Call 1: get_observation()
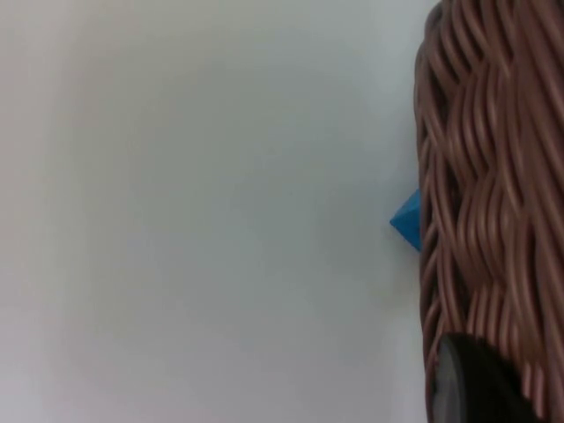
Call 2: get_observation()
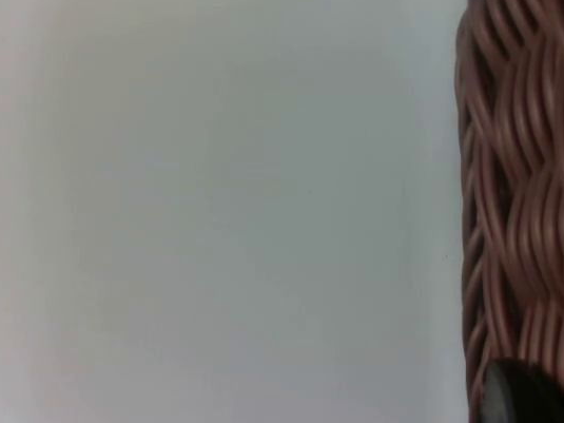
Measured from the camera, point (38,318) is 34.6 centimetres away.
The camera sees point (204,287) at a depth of 37.1 centimetres.
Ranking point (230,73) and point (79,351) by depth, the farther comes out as point (230,73).
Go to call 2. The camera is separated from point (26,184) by 36.3 centimetres.
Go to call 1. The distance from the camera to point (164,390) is 34.4 centimetres.
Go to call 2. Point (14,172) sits 36.3 centimetres from the camera.
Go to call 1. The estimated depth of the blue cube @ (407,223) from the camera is 41.1 centimetres.
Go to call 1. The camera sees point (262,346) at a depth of 36.9 centimetres.
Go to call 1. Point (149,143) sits 38.0 centimetres from the camera.
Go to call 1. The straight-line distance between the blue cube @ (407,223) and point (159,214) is 18.4 centimetres.
